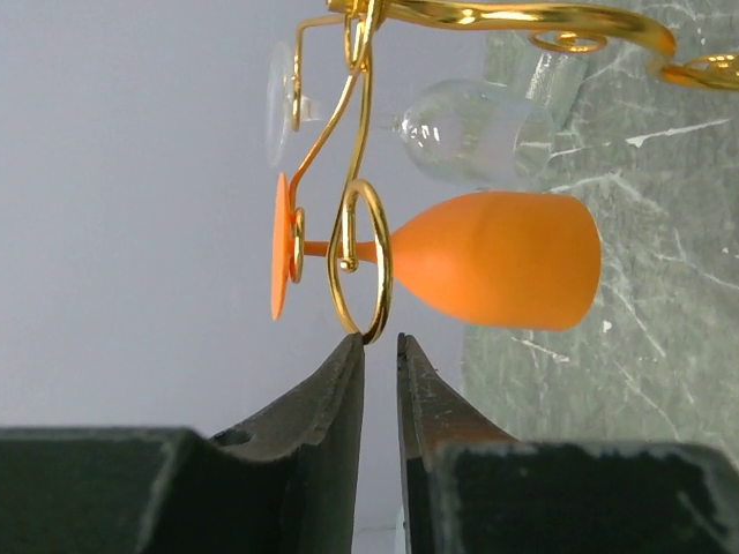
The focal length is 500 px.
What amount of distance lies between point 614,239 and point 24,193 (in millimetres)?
616

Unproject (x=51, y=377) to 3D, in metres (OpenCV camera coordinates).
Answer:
(-0.359, 0.115, 0.585)

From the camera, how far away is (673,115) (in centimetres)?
40.9

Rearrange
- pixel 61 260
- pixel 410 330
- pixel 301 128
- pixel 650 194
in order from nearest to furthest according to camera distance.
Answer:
pixel 650 194
pixel 61 260
pixel 301 128
pixel 410 330

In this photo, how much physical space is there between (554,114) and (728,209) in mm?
231

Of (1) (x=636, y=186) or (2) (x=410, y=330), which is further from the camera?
(2) (x=410, y=330)

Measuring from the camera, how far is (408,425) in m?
0.079

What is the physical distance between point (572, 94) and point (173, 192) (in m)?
0.466

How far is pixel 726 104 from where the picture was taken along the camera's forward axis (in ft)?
1.197

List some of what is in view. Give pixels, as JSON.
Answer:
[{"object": "orange glass", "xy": [494, 260]}, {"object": "gold ring", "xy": [360, 260]}]

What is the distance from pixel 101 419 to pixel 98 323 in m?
0.115

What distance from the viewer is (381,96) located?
668 millimetres

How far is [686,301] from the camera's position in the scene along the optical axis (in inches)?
15.45

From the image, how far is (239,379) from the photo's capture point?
25.51 inches

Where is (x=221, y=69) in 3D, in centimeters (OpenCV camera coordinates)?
(-17.3, -24.4, 59.9)

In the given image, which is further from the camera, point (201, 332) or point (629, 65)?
point (201, 332)

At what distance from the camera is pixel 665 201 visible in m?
0.414

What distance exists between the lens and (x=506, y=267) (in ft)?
0.791
